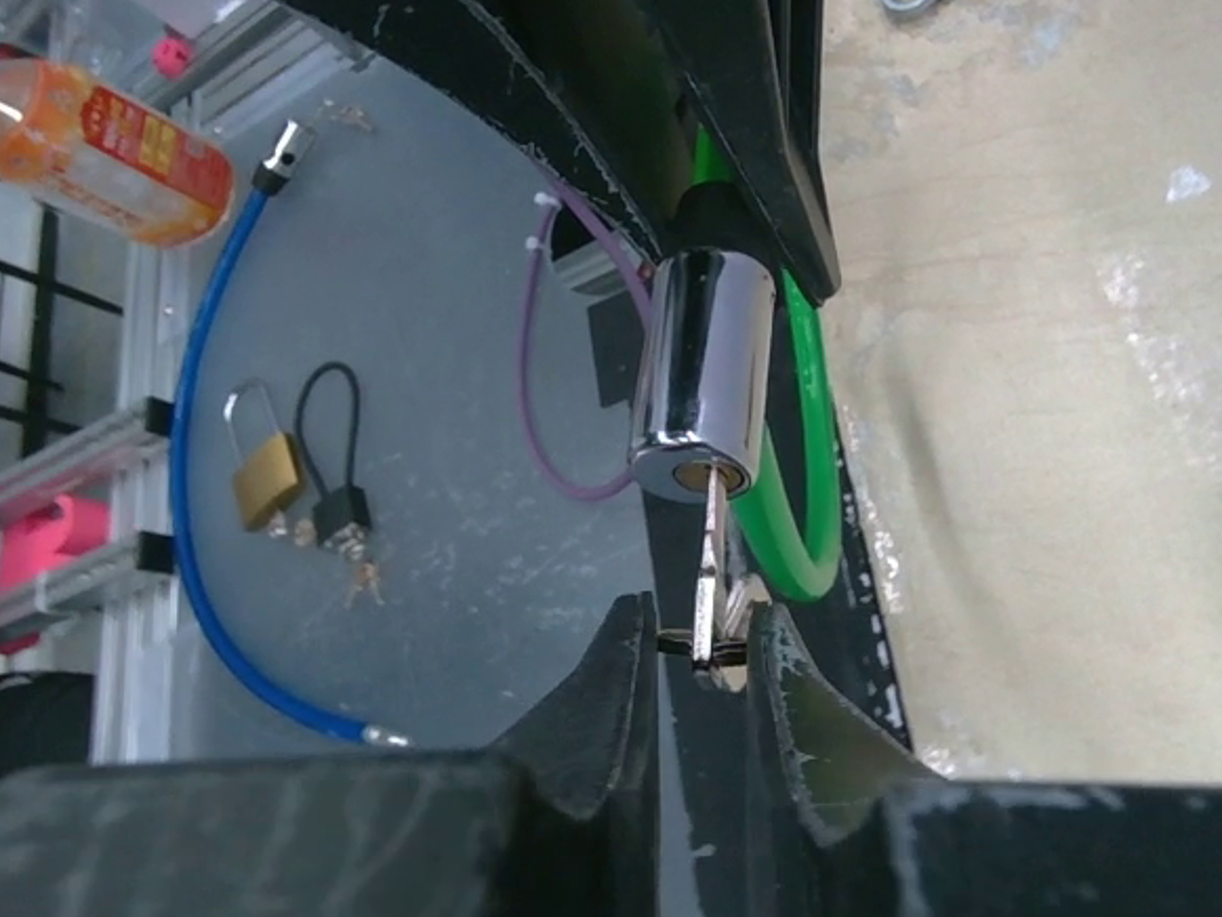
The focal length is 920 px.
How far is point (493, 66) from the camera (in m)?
0.14
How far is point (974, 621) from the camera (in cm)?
39.5
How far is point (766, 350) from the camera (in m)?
0.15
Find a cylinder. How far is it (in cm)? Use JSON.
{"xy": [707, 348], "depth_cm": 14.6}
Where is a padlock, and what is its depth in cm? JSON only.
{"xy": [268, 478], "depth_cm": 61.3}
